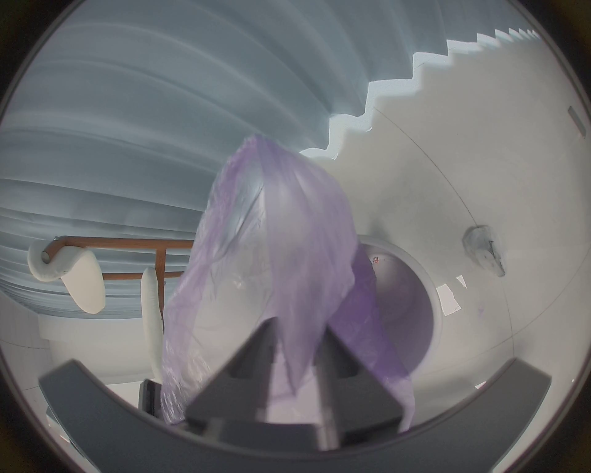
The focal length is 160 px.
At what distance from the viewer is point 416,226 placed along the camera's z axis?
12.78 inches

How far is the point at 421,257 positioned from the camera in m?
0.313

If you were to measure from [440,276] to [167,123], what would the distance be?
69.5 cm

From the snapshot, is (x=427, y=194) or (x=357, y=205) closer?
(x=427, y=194)

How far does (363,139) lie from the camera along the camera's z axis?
1.303 feet

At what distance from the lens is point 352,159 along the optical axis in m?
0.422

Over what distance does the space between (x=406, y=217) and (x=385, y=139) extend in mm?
221

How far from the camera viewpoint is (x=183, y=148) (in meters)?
0.334

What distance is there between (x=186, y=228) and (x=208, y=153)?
0.352m

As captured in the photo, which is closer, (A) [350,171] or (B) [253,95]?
(B) [253,95]

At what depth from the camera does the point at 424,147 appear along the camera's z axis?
0.301 m

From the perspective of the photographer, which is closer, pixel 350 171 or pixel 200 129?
pixel 200 129

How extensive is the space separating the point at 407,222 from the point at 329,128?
0.384m

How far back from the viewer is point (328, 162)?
47.4 centimetres

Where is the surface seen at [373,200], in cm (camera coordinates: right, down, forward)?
(20.7, -9.6, 38.8)

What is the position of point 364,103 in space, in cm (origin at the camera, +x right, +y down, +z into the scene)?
(20.6, -39.7, 36.3)

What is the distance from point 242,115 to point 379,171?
0.397 metres

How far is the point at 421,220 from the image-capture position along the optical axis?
1.042 feet

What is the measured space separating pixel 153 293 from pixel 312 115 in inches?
23.69

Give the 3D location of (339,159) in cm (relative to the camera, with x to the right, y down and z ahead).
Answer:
(13.5, -23.9, 44.9)

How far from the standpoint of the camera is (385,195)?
1.214ft
